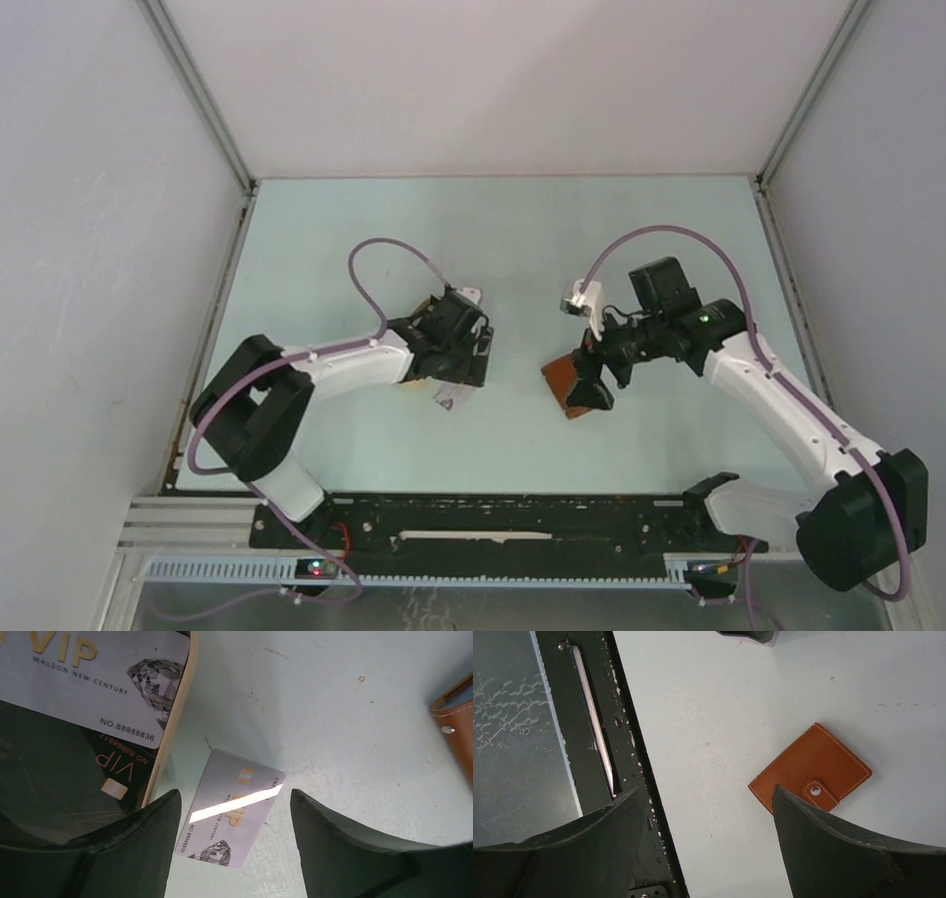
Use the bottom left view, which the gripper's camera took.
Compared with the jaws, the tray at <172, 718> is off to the left.
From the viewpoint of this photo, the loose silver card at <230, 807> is 6.7 inches away.
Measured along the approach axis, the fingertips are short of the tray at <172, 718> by 0.3 inches.
